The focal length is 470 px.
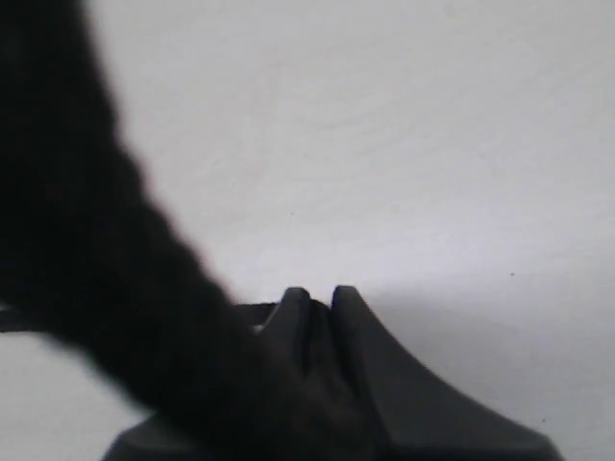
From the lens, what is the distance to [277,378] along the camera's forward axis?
7.4 cm

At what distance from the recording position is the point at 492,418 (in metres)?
0.062

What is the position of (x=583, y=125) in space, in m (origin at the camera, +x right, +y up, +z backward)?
(0.088, 0.028, -0.152)

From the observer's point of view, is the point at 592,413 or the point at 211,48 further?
the point at 211,48

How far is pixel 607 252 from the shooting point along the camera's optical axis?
0.141 meters

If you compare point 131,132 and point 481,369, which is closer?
point 481,369

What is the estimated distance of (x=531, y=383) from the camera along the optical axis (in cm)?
13.6

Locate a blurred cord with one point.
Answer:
[106,259]

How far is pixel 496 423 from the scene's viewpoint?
0.060m

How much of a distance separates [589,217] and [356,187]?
7.1 cm

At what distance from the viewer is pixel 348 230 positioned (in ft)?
0.518

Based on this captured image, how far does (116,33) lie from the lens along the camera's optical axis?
0.198 metres

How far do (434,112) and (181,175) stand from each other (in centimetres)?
9.3

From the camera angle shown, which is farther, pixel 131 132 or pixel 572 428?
pixel 131 132

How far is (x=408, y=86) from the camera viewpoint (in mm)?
166

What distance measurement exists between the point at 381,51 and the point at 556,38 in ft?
0.189

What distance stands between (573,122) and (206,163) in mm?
124

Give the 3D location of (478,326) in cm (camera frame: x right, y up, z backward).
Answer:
(5.1, -3.4, -14.2)
